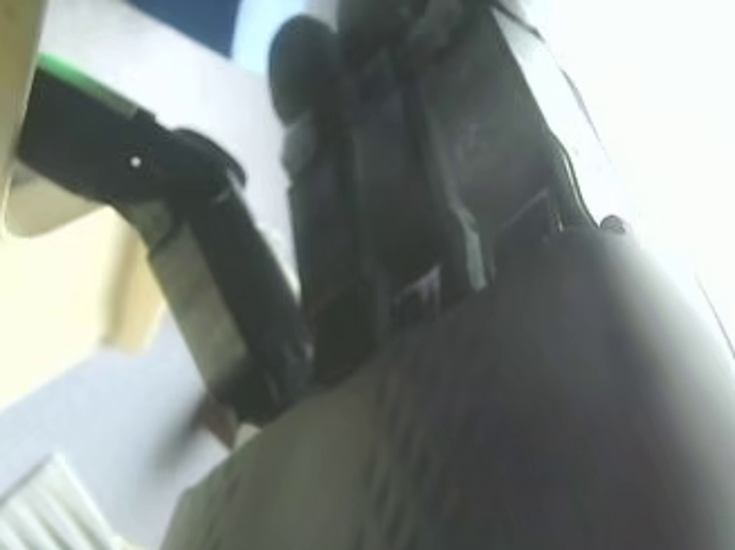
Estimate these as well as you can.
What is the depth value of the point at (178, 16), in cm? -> 18.9 cm
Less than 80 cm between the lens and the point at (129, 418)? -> Yes
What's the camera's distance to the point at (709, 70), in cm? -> 26.6 cm
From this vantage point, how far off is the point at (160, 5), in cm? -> 19.0 cm
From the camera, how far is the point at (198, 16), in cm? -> 18.4 cm
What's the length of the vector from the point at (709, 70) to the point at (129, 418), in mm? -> 270 mm
